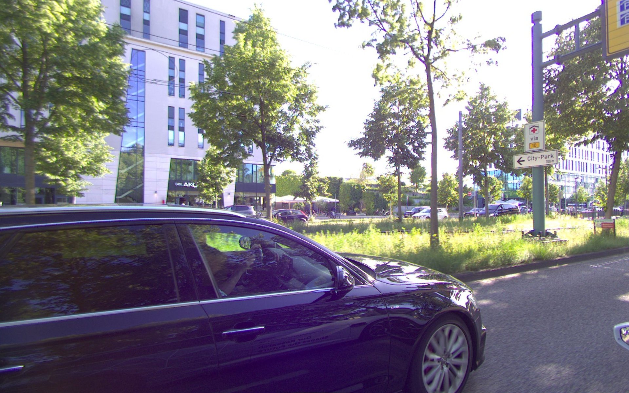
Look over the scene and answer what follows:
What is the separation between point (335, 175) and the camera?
2411 inches

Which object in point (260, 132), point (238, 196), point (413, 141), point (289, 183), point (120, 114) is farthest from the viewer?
point (289, 183)

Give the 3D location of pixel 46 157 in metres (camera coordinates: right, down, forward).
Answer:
(-17.23, -2.56, 20.54)

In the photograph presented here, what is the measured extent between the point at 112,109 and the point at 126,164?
1063 inches

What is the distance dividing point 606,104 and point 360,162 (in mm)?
63723

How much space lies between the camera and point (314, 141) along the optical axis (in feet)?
62.1

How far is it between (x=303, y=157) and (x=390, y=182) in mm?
20956

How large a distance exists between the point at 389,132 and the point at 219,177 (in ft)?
48.4

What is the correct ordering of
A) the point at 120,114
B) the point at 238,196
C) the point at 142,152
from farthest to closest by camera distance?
the point at 238,196, the point at 142,152, the point at 120,114

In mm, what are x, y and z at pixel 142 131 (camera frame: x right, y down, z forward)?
(-19770, -7327, 36632)

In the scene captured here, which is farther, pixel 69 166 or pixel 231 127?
pixel 69 166

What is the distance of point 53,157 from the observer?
20900mm

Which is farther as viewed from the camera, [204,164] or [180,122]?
[180,122]

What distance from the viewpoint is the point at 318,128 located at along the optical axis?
1885cm

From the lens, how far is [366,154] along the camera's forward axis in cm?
2025

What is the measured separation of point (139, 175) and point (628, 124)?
131ft

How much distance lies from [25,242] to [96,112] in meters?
6.19

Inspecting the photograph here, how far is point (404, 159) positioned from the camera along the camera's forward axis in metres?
21.3

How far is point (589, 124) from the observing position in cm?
1134

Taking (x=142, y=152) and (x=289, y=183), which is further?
(x=289, y=183)

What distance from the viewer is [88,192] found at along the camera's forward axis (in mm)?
33913

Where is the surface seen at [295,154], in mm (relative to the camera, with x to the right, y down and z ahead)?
(-1222, -2441, 18617)

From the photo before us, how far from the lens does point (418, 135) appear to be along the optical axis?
22.1 meters
